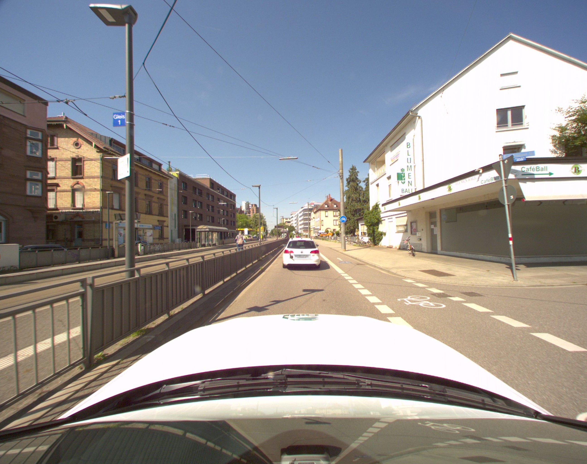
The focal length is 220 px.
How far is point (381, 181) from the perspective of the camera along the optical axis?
22.3 m

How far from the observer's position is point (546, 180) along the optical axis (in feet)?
24.5

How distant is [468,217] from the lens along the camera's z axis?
36.9 feet

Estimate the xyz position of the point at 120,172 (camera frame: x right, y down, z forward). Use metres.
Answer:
(-2.60, -0.84, 3.23)

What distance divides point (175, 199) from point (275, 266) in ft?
129

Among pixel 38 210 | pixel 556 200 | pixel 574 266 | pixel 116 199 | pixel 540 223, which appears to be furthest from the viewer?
pixel 116 199

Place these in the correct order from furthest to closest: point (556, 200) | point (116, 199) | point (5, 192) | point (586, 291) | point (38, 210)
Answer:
point (116, 199)
point (38, 210)
point (5, 192)
point (556, 200)
point (586, 291)

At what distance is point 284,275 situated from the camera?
8.75 meters

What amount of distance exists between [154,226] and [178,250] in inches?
585

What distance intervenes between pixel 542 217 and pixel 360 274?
28.0 feet

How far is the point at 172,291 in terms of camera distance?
13.0 feet

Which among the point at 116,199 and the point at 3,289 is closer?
the point at 3,289

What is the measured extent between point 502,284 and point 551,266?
3977 mm

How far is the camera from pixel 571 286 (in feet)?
18.5

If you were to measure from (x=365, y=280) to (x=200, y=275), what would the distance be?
5.20 metres

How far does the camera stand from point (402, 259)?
40.6ft

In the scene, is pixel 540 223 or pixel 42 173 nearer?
pixel 540 223

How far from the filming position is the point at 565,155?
1415 centimetres

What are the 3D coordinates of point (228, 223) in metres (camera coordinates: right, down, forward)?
(-23.15, -2.33, 73.51)

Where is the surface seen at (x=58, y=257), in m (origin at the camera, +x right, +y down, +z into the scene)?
(-13.47, 1.46, 12.39)

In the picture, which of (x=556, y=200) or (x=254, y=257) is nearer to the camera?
(x=556, y=200)

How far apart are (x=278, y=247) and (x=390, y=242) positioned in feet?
39.5

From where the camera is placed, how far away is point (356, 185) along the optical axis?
154 feet
